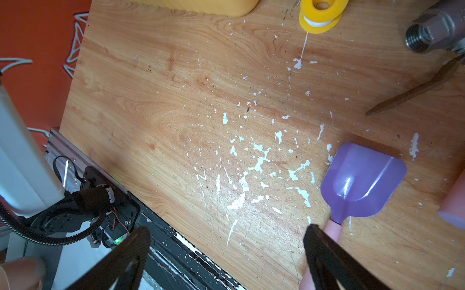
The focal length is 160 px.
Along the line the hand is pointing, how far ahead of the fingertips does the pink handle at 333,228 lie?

8.5 centimetres from the fingertips.

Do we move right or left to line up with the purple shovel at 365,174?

That's right.

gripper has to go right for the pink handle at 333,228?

Yes

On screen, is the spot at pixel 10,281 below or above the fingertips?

The spot at pixel 10,281 appears below the fingertips in the photo.

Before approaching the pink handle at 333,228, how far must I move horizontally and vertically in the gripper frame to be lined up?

Go 14.1 centimetres right and 10.7 centimetres down.

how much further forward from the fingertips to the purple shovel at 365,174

10.9 centimetres forward.

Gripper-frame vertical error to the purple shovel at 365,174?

The gripper should go 4.1 centimetres down.

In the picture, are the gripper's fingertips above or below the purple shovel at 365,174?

In the picture, the gripper's fingertips are below the purple shovel at 365,174.

